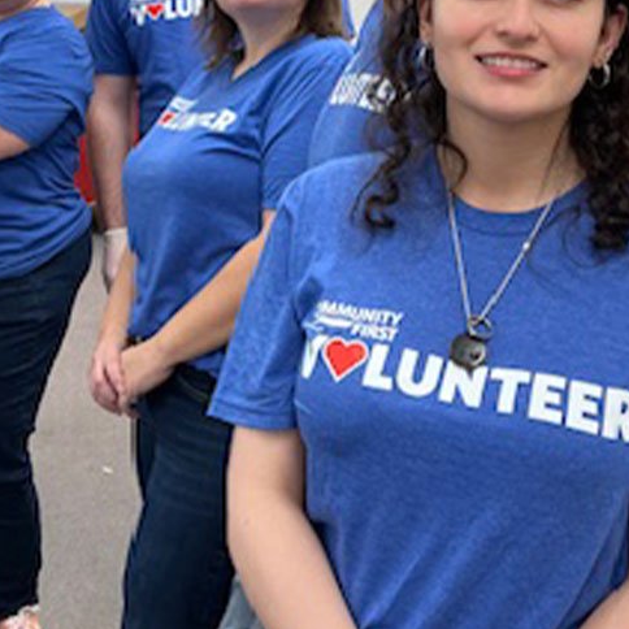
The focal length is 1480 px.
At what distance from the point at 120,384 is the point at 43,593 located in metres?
1.49

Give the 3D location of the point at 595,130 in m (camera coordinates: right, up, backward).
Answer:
(0.22, 0.14, -1.18)

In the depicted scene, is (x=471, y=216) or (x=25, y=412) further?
(x=25, y=412)

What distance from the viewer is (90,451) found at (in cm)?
415

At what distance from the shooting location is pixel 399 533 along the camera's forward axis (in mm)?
1133

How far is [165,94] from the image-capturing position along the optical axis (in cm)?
288

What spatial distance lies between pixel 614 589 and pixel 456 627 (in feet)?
0.41

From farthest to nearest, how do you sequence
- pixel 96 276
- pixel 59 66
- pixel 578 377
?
pixel 96 276 > pixel 59 66 > pixel 578 377

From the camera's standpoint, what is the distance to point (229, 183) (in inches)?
69.9

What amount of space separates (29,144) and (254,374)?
1.50m

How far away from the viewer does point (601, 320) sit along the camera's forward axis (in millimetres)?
1095

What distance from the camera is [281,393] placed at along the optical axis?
1214 millimetres

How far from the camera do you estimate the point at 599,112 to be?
119 centimetres

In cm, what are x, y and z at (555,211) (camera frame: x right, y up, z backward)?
(19, 8, -115)

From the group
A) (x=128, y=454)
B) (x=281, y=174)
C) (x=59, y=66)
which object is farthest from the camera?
(x=128, y=454)

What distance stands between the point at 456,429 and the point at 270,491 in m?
0.20

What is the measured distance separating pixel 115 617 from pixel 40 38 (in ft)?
4.00

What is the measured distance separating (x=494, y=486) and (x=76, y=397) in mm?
3687

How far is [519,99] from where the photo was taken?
1.13 meters

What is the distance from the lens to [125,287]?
6.79ft

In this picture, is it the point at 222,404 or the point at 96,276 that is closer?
the point at 222,404

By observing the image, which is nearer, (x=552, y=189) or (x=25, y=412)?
(x=552, y=189)

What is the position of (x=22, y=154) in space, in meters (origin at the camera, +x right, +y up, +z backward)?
(-0.52, 0.29, -2.63)
